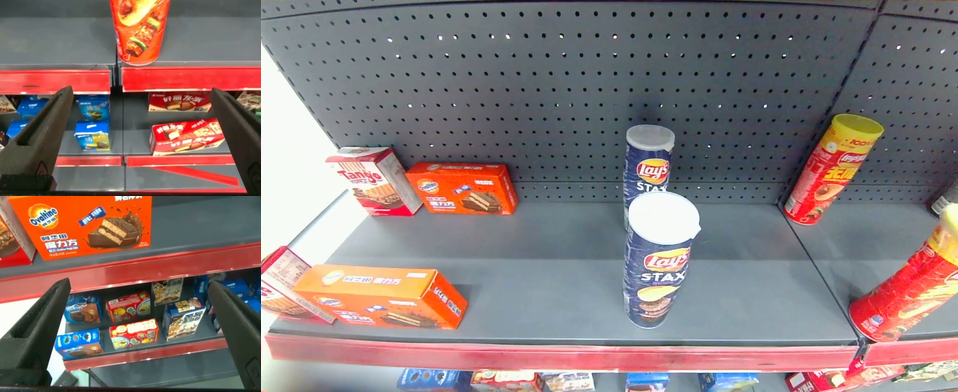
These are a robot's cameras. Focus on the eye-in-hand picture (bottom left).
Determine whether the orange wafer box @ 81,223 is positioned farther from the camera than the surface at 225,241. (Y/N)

N.

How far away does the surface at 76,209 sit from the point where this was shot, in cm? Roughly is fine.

21 cm.

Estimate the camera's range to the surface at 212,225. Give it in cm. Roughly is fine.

29 cm.

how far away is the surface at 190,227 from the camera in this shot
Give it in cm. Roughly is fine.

29 cm.

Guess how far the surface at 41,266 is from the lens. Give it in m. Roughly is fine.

0.25 m.

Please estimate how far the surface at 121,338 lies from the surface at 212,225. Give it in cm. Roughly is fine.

36 cm.

